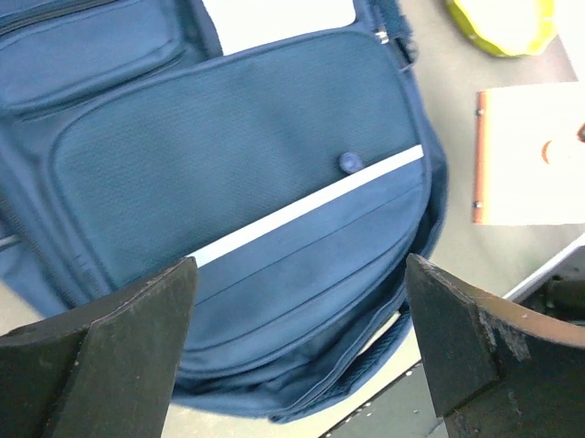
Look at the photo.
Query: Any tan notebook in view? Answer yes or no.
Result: Yes.
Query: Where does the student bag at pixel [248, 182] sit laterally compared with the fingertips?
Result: 3.2 cm to the left.
